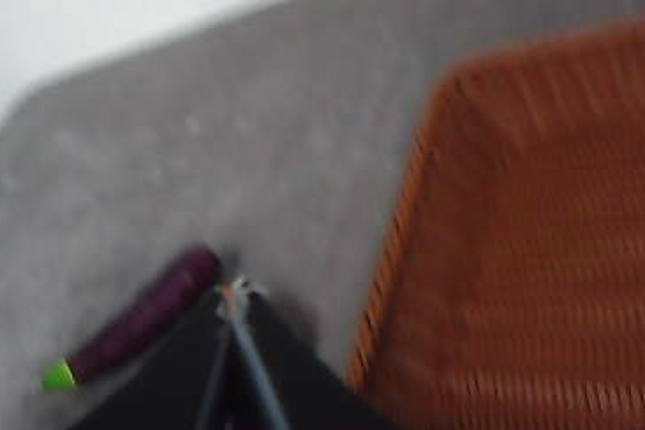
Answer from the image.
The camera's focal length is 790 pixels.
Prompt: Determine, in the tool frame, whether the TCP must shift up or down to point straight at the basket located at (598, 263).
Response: down

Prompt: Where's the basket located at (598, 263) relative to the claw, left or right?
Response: right

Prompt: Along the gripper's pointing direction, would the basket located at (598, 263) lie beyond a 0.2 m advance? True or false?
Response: true

